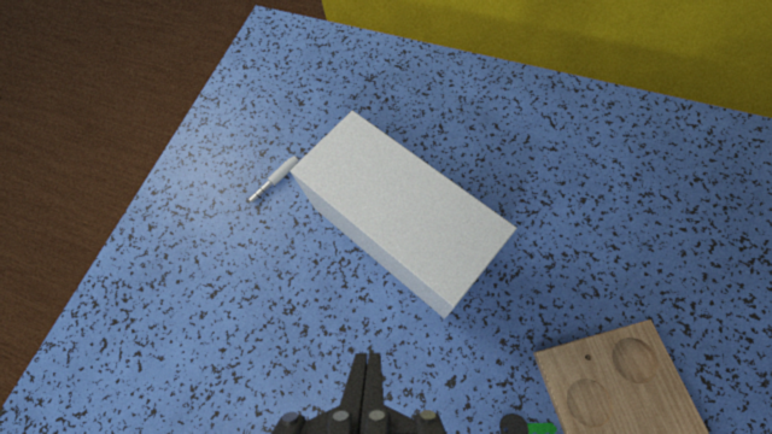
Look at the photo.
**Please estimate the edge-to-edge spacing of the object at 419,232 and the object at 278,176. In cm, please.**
5

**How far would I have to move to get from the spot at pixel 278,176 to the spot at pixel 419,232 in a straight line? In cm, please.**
19

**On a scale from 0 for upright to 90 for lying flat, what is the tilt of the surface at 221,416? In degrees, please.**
90

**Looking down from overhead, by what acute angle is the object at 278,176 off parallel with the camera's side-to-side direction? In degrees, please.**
48

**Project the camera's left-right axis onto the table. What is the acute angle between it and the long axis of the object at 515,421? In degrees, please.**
1

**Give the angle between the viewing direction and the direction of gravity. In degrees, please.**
21

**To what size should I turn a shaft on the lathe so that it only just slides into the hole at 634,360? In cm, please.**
4

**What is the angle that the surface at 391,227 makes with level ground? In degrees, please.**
0

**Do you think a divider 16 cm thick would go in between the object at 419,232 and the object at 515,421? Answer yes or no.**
No

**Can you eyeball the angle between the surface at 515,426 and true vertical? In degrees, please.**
90

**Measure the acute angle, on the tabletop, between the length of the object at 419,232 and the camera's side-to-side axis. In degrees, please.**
41

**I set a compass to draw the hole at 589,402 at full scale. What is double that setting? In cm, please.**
4

